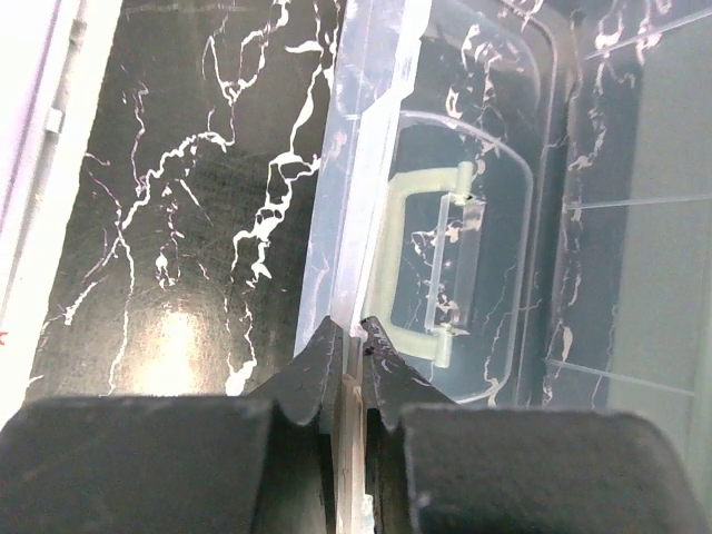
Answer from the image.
What distance is point (583, 78) from the camera at?
Answer:
33.5 centimeters
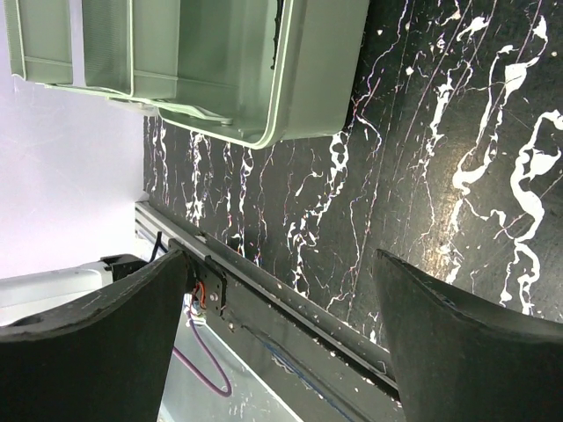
What distance is point (161, 381) from the camera at?
Answer:
11.6 centimeters
